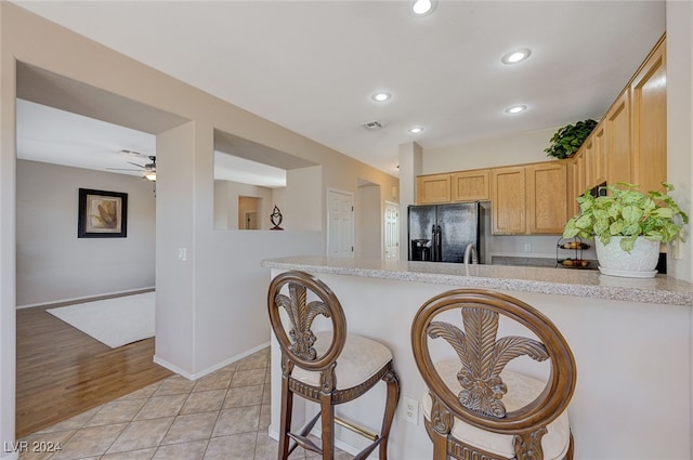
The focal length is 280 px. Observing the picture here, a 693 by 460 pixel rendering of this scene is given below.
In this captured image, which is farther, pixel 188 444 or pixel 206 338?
pixel 206 338

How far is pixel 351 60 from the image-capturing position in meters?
2.12

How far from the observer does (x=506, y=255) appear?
12.9ft

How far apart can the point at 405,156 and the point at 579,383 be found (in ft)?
11.6

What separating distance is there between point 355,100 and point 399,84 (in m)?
0.47

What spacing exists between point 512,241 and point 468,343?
3695 mm

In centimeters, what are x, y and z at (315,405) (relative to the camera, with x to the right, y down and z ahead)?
(-19, 109, 178)

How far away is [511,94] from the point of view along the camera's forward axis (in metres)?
2.66

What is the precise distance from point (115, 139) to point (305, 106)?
9.38 ft

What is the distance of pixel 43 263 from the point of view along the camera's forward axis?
16.2 ft

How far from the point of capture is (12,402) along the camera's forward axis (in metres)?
1.58

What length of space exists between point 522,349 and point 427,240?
3058 millimetres

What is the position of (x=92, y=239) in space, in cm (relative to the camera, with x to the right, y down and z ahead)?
(-493, 19, 553)

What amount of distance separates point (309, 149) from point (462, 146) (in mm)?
2242

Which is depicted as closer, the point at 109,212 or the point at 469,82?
the point at 469,82

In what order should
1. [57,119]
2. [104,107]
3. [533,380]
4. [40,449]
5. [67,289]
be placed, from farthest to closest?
[67,289], [57,119], [104,107], [40,449], [533,380]

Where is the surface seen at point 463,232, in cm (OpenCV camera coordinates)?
(144, 3, 348)

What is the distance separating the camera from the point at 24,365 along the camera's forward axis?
8.73ft

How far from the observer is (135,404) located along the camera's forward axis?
2113mm

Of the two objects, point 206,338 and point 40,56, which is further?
point 206,338

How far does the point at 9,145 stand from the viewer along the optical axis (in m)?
1.57

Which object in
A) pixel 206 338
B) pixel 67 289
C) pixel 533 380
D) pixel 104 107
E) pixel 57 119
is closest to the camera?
pixel 533 380

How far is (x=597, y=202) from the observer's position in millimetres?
1095
